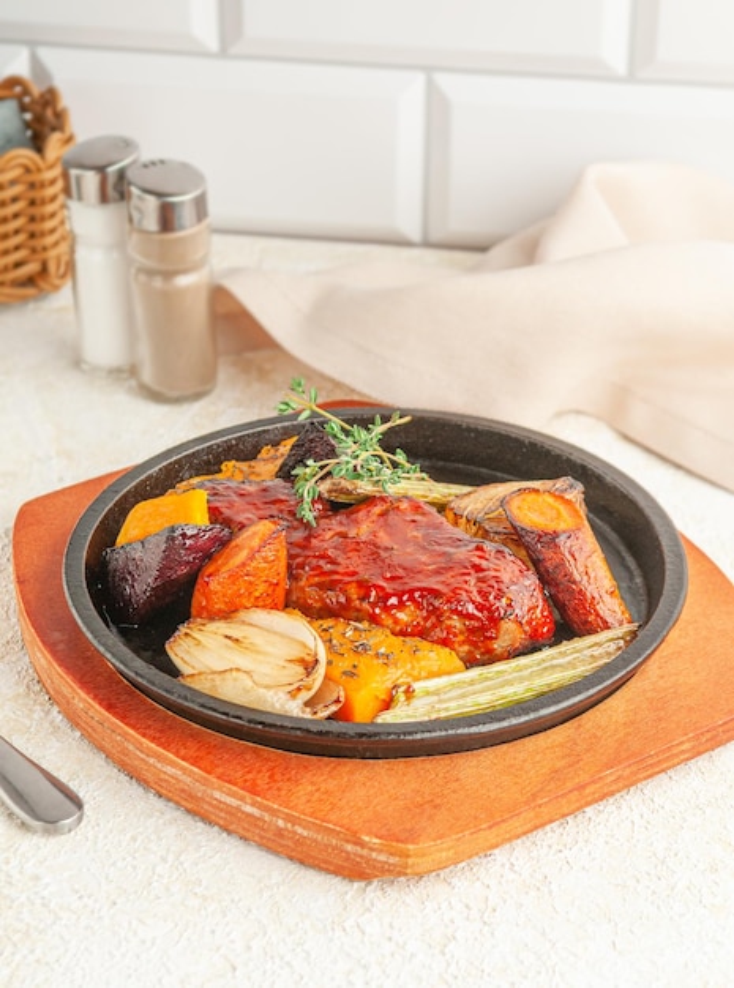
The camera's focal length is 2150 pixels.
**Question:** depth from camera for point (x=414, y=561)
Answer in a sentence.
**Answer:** The range from the camera to point (x=414, y=561) is 71.8cm.

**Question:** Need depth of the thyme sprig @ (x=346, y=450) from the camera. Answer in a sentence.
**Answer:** In this image, the depth of the thyme sprig @ (x=346, y=450) is roughly 76.8cm.

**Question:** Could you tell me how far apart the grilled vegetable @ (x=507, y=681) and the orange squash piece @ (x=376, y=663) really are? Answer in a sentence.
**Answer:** The grilled vegetable @ (x=507, y=681) and the orange squash piece @ (x=376, y=663) sit about 4.5cm from each other.

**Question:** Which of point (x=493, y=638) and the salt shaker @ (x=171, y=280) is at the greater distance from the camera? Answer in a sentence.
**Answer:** Comparing the salt shaker @ (x=171, y=280) and point (x=493, y=638), the more distant object is the salt shaker @ (x=171, y=280).

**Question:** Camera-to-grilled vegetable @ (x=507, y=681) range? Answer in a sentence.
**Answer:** Relative to the camera, the grilled vegetable @ (x=507, y=681) sits at a depth of 69.9cm.

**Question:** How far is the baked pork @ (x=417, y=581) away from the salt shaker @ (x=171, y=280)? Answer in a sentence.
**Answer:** Measured point to point, the baked pork @ (x=417, y=581) and the salt shaker @ (x=171, y=280) are 25.0cm apart.

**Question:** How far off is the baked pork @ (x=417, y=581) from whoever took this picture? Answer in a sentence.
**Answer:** Relative to the camera, the baked pork @ (x=417, y=581) sits at a depth of 70.9cm.

